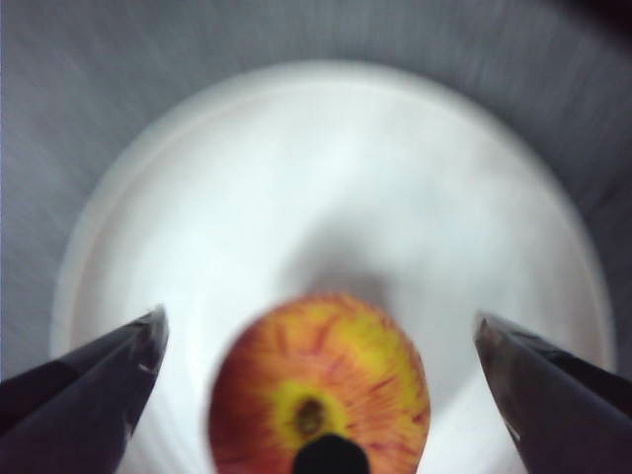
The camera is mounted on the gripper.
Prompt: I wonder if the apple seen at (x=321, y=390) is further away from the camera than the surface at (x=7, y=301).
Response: no

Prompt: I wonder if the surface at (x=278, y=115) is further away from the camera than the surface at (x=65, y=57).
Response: no

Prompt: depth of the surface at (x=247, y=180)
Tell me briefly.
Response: The distance from the camera to the surface at (x=247, y=180) is 7.5 inches.

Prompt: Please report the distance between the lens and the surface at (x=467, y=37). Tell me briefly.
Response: The distance between the lens and the surface at (x=467, y=37) is 7.5 inches.

